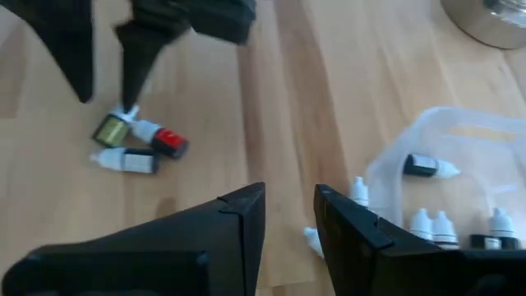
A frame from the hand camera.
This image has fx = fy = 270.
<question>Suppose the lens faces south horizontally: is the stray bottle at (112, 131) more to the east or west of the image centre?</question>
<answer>East.</answer>
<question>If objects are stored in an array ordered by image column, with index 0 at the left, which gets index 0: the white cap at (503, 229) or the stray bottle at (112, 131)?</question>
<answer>The stray bottle.</answer>
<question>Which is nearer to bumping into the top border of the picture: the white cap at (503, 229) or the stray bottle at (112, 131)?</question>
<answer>The stray bottle.</answer>
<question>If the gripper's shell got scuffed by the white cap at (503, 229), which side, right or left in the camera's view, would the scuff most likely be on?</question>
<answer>Right.</answer>
